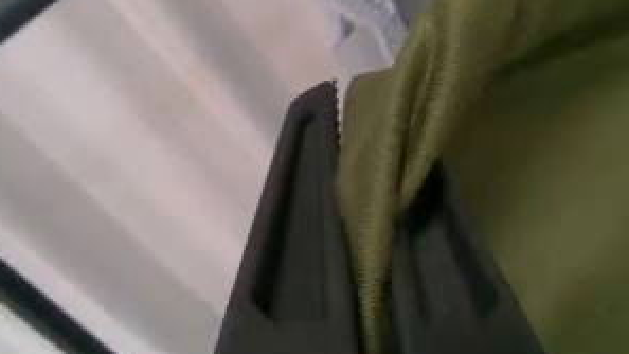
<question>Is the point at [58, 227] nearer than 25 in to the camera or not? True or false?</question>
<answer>False.</answer>
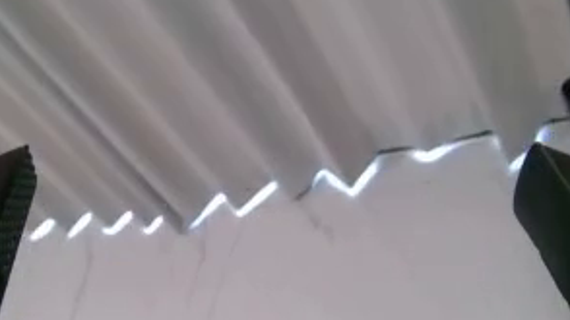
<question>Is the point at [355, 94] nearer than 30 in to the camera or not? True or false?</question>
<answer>False.</answer>
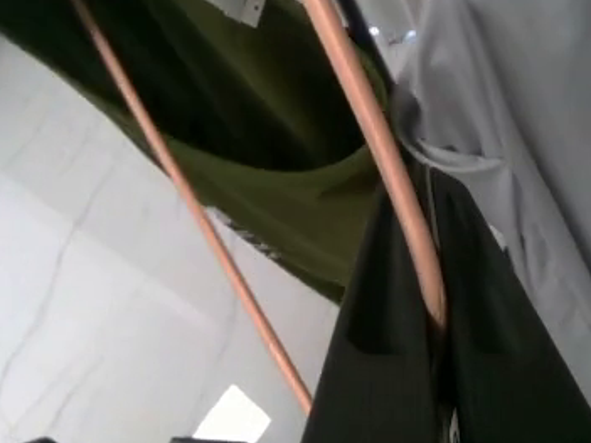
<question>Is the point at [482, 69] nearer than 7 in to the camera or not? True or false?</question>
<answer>False.</answer>
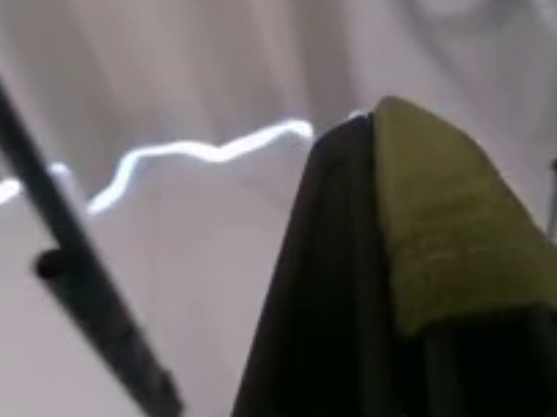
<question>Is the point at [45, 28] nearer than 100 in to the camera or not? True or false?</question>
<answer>True.</answer>
